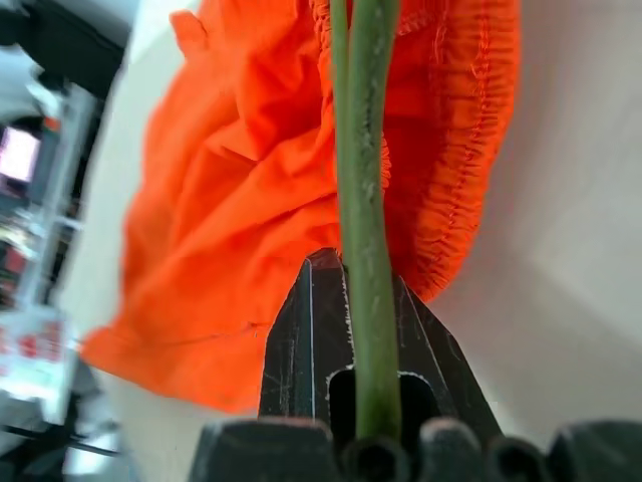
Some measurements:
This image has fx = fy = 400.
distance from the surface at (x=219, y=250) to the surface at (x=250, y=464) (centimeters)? 12.5 cm
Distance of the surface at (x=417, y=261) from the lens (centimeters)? 9.6 cm
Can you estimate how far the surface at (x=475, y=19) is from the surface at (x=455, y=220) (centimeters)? 4.4 cm
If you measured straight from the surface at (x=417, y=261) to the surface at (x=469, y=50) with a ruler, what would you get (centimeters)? 5.0 cm
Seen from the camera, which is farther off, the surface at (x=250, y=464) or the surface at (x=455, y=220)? the surface at (x=455, y=220)
